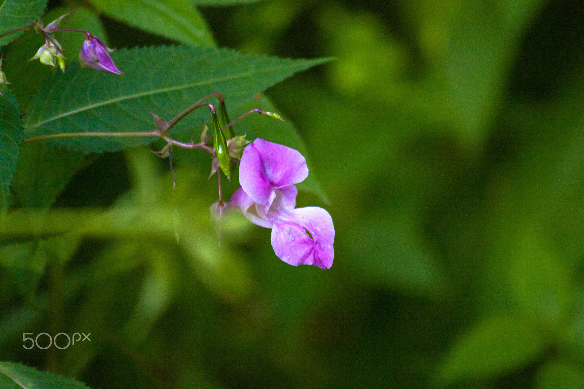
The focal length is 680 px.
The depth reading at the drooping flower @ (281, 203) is 201 millimeters.
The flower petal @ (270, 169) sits 191 millimeters from the camera.
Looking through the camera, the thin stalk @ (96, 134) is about 197 millimeters away.
